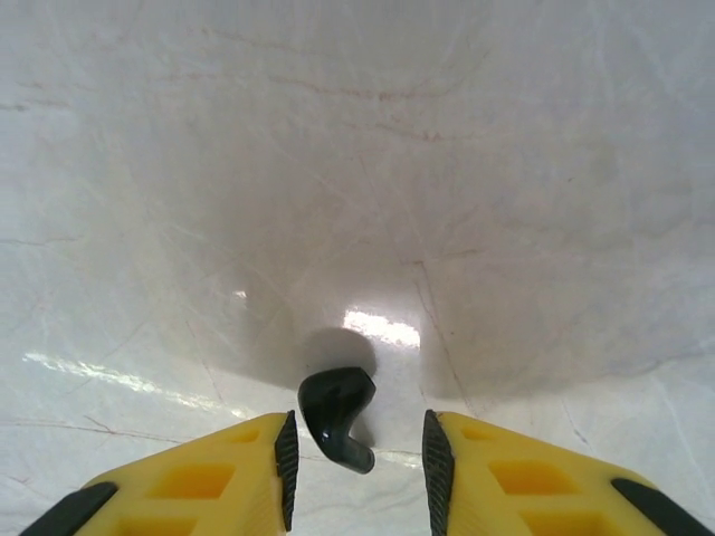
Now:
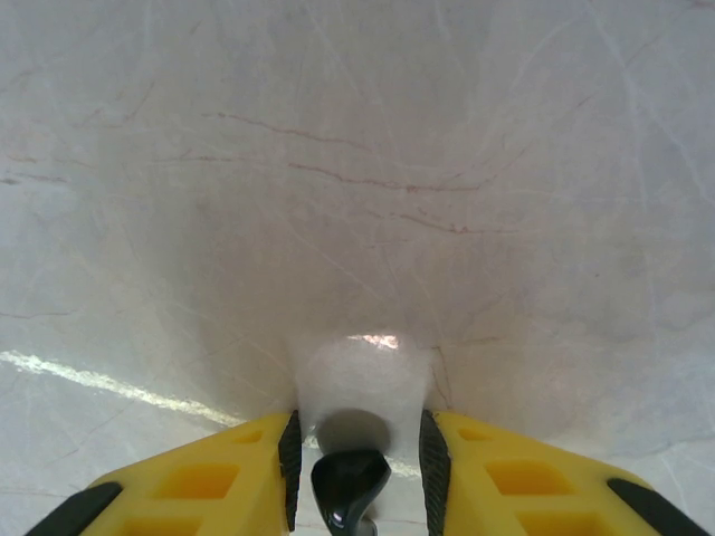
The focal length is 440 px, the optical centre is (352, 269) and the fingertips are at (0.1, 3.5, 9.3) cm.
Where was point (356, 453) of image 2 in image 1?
[344, 371]
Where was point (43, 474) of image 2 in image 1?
[61, 405]
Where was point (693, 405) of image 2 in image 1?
[678, 319]
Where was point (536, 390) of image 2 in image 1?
[520, 306]
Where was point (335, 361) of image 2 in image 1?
[323, 279]
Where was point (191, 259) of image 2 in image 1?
[185, 179]
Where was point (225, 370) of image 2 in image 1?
[221, 292]
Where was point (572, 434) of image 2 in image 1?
[559, 354]
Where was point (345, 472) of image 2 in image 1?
[333, 386]
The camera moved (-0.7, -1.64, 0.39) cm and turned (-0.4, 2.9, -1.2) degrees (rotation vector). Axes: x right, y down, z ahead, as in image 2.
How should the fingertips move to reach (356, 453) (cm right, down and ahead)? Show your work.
In image 1: (344, 371)
Lens distortion: small
With the camera's turn undone = (344, 371) rotated by (0.4, -2.9, 1.2) degrees = (320, 368)
Shift in y = 368 - 453 = -85 px
Pixels from centre = 368 - 269 = 99 px
Depth = (focal length * move down - pixels from centre * move ahead) / shift = (440 * (-1.64) - 99 * 0.39) / (-85) = (-721.6 - 38.61) / (-85) = -760.21 / (-85) = 8.9 cm
Right of the camera = (x - centre x) * depth / focal length = (356 - 352) * 8.9 / 440 = 0.1 cm
Down from the camera = (y - centre y) * depth / focal length = (453 - 269) * 8.9 / 440 = 3.7 cm
From the fingertips = (right, down, depth) - fingertips = (0.1, 3.7, 8.9) - (0.1, 3.5, 9.3) = (0.0, 0.2, -0.4) cm
If I closed now, would that point be between the fingertips? yes
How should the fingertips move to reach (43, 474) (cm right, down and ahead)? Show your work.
In image 1: (61, 405)
Lens distortion: small
With the camera's turn undone = (61, 405) rotated by (0.4, -2.9, 1.2) degrees = (26, 400)
Shift in y = 400 - 474 = -74 px
Pixels from centre = 400 - 269 = 131 px
Depth = (focal length * move down - pixels from centre * move ahead) / shift = (440 * (-1.64) - 131 * 0.39) / (-74) = (-721.6 - 51.09) / (-74) = -772.69 / (-74) = 10.4 cm
Right of the camera = (x - centre x) * depth / focal length = (43 - 352) * 10.4 / 440 = -7.3 cm
Down from the camera = (y - centre y) * depth / focal length = (474 - 269) * 10.4 / 440 = 4.8 cm
From the fingertips = (right, down, depth) - fingertips = (-7.3, 4.8, 10.4) - (0.1, 3.5, 9.3) = (-7.4, 1.3, 1.1) cm
If I closed now, would that point be between the fingertips? no
